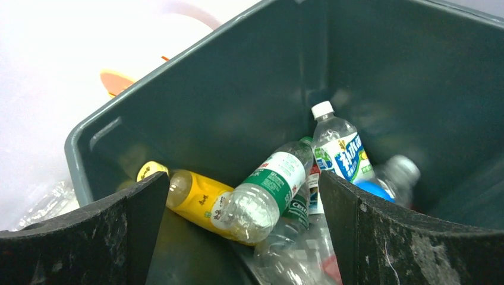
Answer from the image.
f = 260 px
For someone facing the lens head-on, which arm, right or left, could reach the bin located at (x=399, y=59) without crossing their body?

Left.

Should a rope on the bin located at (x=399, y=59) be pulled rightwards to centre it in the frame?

No.

